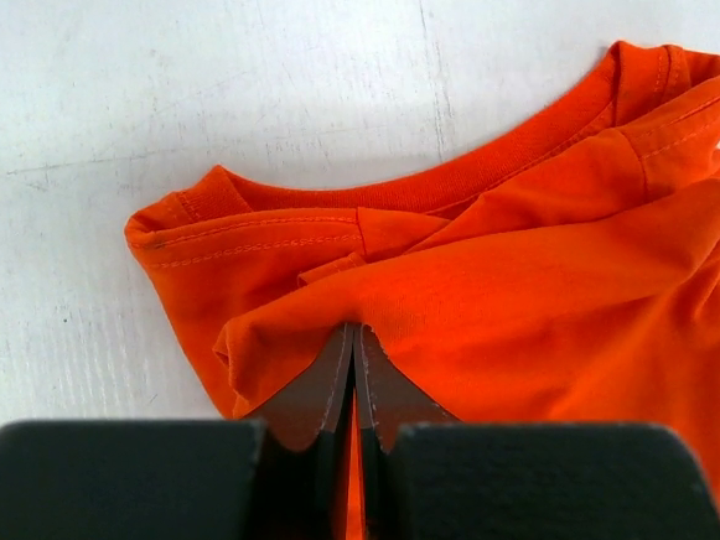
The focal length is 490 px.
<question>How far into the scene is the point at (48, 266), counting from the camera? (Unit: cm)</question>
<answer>17.9 cm, roughly.</answer>
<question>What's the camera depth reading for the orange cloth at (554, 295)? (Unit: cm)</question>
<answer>16.7 cm.</answer>
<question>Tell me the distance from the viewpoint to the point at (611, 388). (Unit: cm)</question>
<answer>Somewhere near 18.9 cm.</answer>
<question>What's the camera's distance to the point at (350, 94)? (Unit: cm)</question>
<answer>It's roughly 19.7 cm from the lens.</answer>
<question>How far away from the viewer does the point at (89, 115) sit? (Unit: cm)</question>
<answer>It's about 18.2 cm away.</answer>
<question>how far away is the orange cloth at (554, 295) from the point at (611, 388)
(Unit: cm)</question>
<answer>I get 5.4 cm.</answer>
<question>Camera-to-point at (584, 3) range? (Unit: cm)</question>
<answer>The point at (584, 3) sits about 21.3 cm away.</answer>
